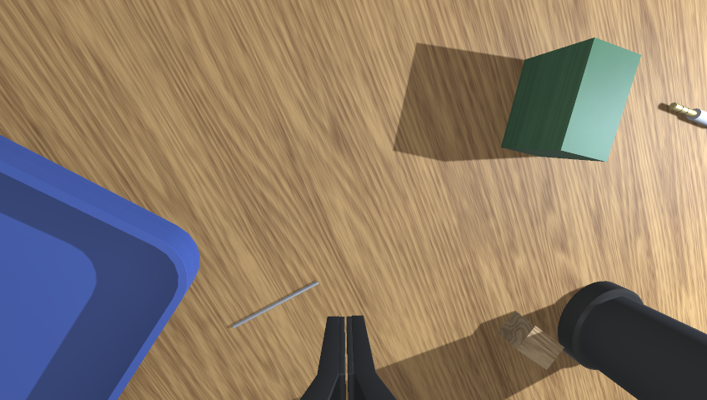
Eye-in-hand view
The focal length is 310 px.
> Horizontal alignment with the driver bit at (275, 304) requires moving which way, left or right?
left
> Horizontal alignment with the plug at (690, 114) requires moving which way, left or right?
right
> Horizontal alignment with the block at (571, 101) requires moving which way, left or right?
right
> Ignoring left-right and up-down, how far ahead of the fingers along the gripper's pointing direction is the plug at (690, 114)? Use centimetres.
18.4 centimetres
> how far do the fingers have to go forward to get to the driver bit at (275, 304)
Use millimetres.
107 millimetres
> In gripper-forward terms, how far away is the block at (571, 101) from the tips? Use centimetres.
10.2 centimetres
